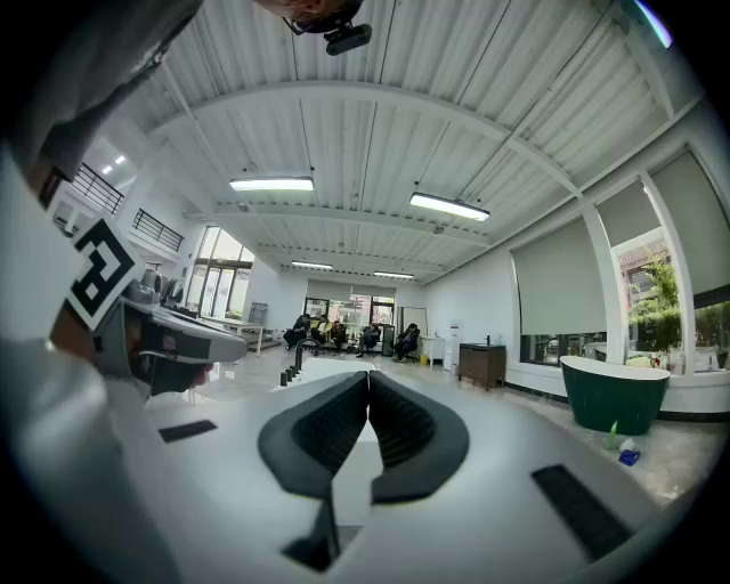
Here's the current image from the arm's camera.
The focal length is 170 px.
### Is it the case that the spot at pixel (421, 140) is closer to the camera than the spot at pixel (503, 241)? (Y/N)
Y

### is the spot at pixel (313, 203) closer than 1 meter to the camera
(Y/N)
N

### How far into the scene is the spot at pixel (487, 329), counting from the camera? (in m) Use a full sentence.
The spot at pixel (487, 329) sits 3.36 meters from the camera.

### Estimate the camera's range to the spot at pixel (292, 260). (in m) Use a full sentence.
The spot at pixel (292, 260) has a depth from the camera of 5.02 meters.

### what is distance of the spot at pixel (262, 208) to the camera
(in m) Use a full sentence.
The camera is separated from the spot at pixel (262, 208) by 2.79 meters.

